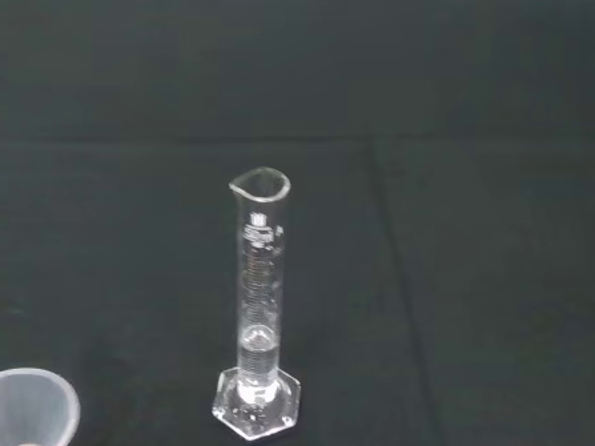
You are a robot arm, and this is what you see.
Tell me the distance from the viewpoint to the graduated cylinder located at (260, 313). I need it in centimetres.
It's 48.8cm away.
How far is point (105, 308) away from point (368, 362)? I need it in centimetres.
Roughly 20.0cm in a straight line.
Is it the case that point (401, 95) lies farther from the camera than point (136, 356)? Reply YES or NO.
YES
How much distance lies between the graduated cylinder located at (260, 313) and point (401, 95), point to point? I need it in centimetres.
About 41.9cm.
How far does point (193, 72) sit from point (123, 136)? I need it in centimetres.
Just about 12.8cm.
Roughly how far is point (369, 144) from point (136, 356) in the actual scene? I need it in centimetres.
About 31.6cm.
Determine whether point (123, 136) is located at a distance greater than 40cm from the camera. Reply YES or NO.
YES
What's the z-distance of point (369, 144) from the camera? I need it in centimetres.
I'd estimate 77.6cm.
